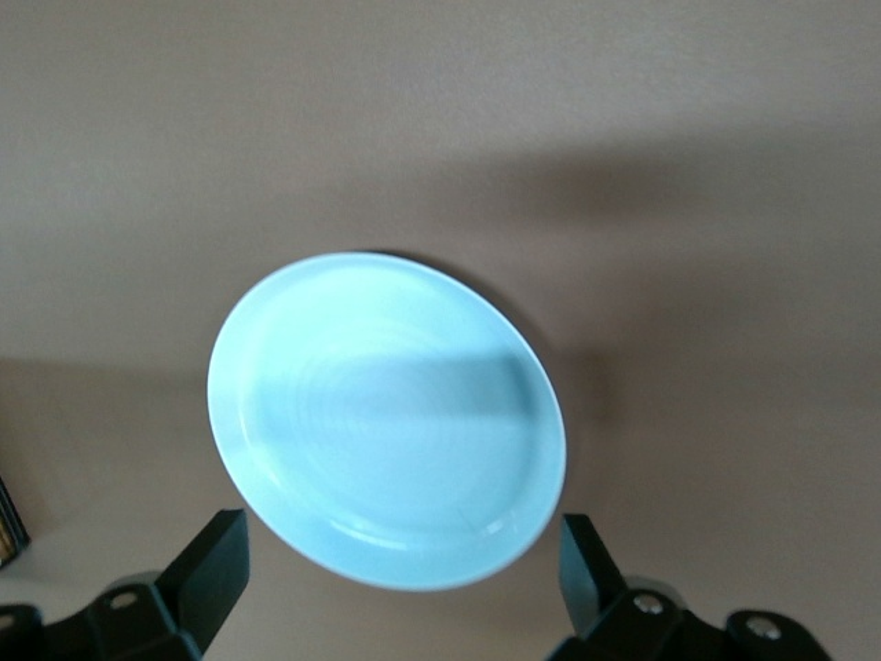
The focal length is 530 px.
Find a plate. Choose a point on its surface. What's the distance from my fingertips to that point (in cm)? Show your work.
Where the fingertips would meet: at (409, 526), depth ≈ 16.4 cm
Plate: at (386, 441), depth ≈ 28.3 cm
Forward = object depth - fingertip depth = 28.3 - 16.4 = 11.9 cm
Right of the fingertips ≈ -2.0 cm
Down from the fingertips ≈ -0.2 cm
Straight-line distance = sqrt(forward^2 + right^2 + down^2) = sqrt(11.9^2 + (-2.0)^2 + (-0.2)^2) = 12.1 cm
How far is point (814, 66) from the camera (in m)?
0.186
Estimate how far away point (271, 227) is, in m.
0.260
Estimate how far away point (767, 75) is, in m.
0.190
